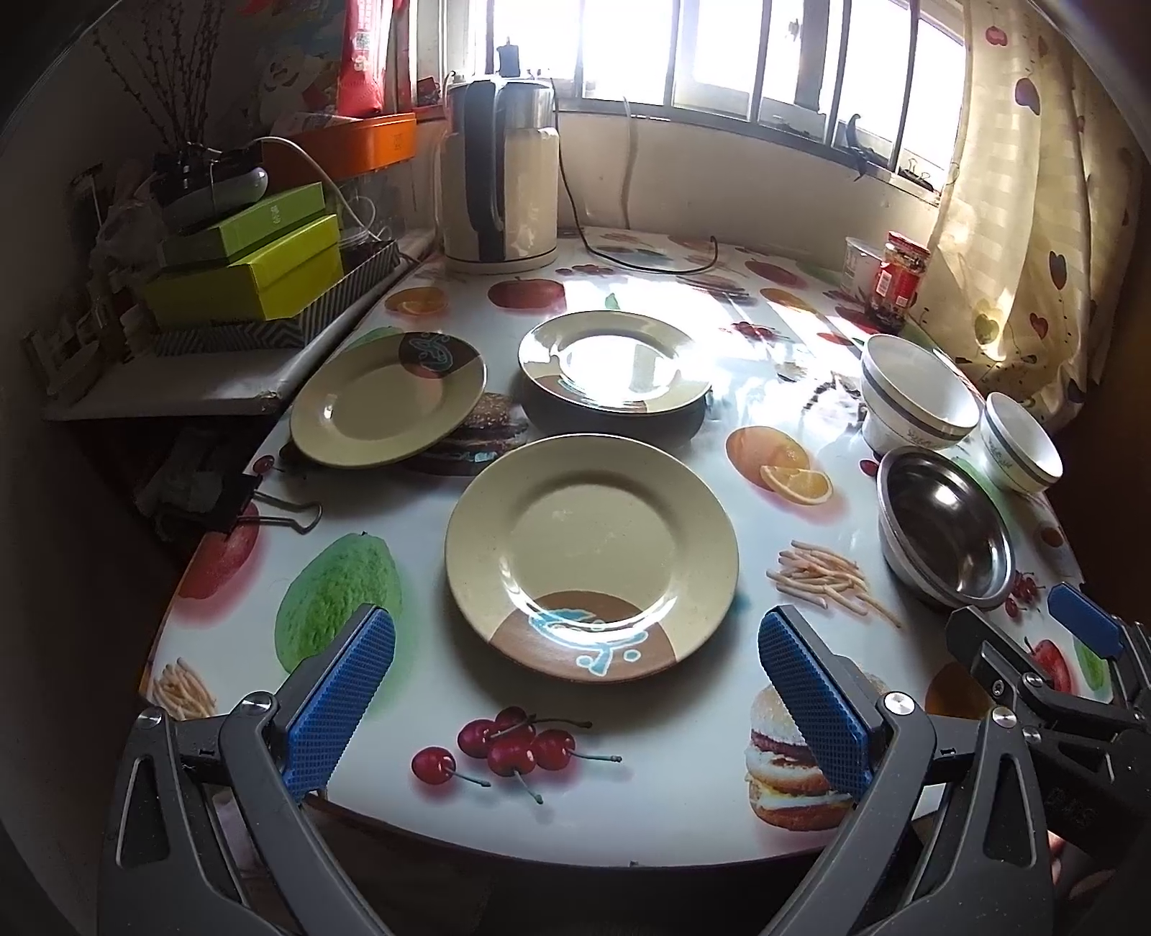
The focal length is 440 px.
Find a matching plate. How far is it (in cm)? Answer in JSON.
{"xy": [613, 362], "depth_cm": 33.8}
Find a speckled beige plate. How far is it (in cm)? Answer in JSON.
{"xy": [593, 560], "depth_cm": 22.1}
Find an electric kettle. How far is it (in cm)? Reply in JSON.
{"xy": [497, 173], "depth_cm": 34.3}
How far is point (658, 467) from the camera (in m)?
0.252
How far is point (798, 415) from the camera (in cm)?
31.5
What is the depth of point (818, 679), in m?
0.074
